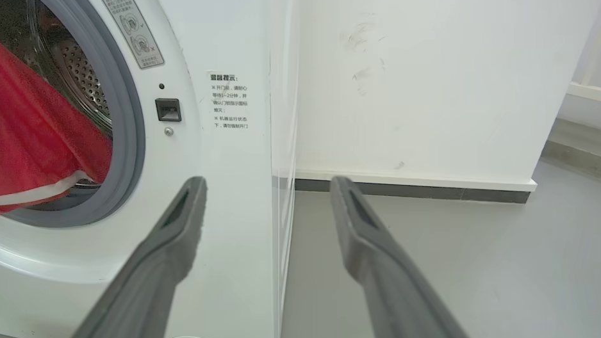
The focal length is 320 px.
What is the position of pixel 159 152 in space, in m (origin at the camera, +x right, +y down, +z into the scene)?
(-0.146, -0.018, 0.312)

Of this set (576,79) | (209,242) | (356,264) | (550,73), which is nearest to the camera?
(356,264)

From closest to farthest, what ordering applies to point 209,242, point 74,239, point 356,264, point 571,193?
point 356,264
point 209,242
point 74,239
point 571,193

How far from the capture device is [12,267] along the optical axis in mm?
403

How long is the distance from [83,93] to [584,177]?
5.012 ft

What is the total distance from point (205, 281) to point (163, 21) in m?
0.295

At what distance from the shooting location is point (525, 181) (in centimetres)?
95.6

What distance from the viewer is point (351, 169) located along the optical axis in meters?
0.980

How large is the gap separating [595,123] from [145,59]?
1.700m

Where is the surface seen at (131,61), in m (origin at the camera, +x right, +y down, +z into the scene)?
(-0.151, -0.097, 0.266)

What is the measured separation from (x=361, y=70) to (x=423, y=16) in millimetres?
178

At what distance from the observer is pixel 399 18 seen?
770mm

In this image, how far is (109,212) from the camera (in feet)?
1.182

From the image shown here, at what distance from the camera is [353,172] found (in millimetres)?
979

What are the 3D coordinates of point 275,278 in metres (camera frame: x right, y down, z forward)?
(-0.032, 0.138, 0.398)

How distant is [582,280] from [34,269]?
108.6 centimetres

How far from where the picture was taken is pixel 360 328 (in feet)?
2.069

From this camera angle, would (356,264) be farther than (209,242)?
No

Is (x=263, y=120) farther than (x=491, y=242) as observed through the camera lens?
No

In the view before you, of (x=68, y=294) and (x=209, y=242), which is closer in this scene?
(x=209, y=242)

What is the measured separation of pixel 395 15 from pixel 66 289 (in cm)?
85.1

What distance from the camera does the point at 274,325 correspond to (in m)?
0.430

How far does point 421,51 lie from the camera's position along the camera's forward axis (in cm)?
80.4
